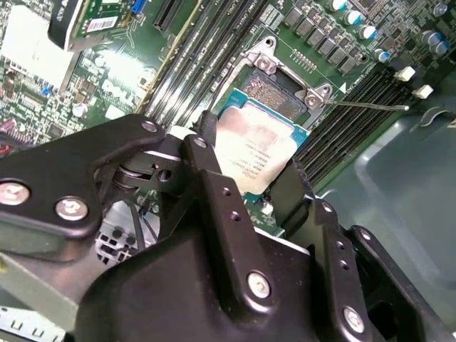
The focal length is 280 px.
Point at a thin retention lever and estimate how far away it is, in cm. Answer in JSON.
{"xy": [371, 105], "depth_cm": 21.5}
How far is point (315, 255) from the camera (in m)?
0.093
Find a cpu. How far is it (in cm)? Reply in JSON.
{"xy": [260, 154], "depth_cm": 15.0}
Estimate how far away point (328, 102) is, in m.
0.218
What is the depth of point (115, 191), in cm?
10.1
